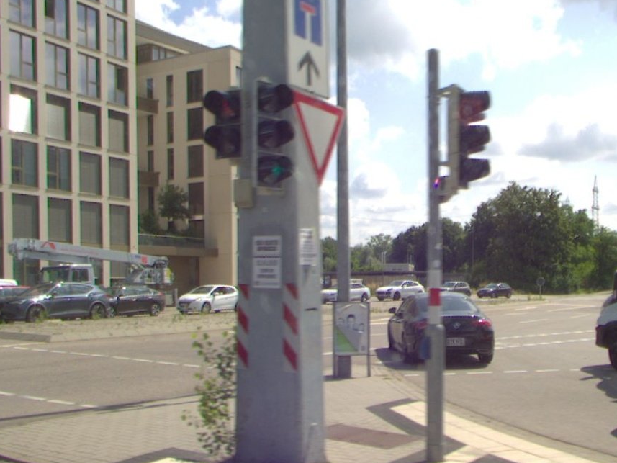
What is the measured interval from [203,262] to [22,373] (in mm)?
57912

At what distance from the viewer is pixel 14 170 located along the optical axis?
4989cm

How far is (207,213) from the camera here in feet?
231

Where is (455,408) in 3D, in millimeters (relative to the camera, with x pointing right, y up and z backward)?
(1893, -2182, -8810)

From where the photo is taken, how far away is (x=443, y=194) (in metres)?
6.03

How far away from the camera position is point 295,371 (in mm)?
5802

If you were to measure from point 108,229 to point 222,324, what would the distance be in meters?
34.2

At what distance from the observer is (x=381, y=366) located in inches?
544

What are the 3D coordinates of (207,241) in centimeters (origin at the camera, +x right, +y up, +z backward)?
(-961, -103, -7010)

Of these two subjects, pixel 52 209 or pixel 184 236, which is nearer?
pixel 52 209

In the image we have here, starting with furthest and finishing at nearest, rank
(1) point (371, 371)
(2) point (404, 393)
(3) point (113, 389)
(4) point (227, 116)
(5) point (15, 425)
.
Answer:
1. (1) point (371, 371)
2. (3) point (113, 389)
3. (2) point (404, 393)
4. (5) point (15, 425)
5. (4) point (227, 116)

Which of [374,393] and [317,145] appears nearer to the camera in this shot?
[317,145]

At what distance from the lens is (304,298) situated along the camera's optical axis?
19.2 ft

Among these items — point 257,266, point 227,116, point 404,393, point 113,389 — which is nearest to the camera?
point 227,116

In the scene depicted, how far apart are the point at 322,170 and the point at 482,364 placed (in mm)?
8846

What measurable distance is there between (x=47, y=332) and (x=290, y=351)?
49.9 feet

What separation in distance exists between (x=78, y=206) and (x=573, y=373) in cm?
4701

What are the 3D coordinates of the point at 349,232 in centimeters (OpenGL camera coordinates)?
(73, -3, -1217)

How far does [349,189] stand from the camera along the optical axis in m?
12.4

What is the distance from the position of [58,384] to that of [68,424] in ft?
12.1

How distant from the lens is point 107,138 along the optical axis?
56585mm

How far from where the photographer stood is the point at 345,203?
12.2 m

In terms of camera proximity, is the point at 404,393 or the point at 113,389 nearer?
the point at 404,393
